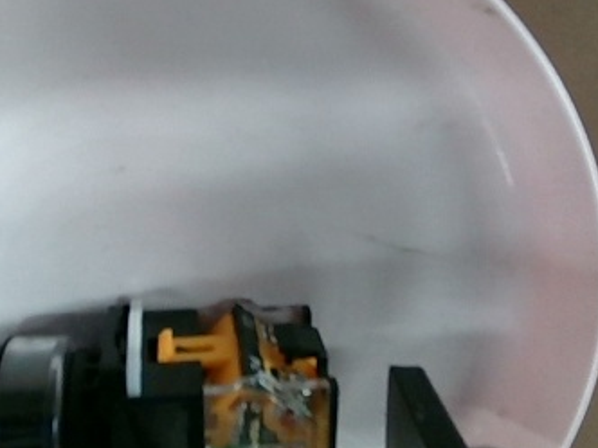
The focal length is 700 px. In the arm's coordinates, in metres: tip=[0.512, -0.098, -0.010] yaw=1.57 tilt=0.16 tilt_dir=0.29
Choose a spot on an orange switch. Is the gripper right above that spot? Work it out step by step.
Orange switch: at (177, 423)
Spot straight below the gripper: (189, 382)
Error right in the image ~ -0.002 m
Error up in the image ~ 0.016 m, after correcting for the viewing angle (in raw pixels, the point is below the landing spot)
Image right, in the arm's axes = (cos(yaw), sin(yaw)) = (cos(1.57), sin(1.57)) = (0.001, 1.000)
Image up, in the arm's axes = (-sin(yaw), cos(yaw)) = (-1.000, 0.001)
Move = error right * image right + error up * image up = -0.002 * (0.001, 1.000) + 0.016 * (-1.000, 0.001) = (-0.016, -0.002) m
New position = tip + move = (0.512, -0.098) + (-0.016, -0.002) = (0.496, -0.100) m
Distance to move = sqrt((-0.016)**2 + (-0.002)**2) = 0.016 m
Lined up (within 0.02 m)? 0.016 < 0.02, so yes
